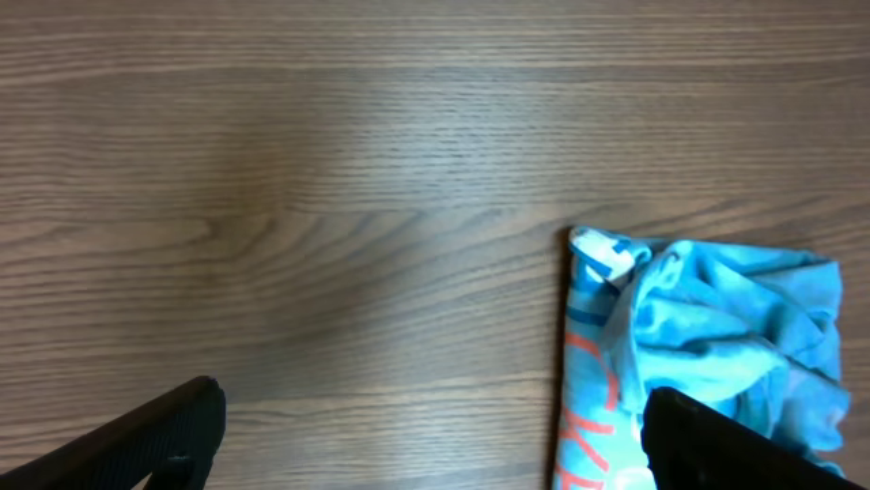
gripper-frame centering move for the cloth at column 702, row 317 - 16.6 cm to the right, 8.8 cm down
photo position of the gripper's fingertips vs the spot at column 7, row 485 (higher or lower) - higher
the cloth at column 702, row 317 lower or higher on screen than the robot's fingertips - higher
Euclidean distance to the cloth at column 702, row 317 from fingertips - 24.4 cm
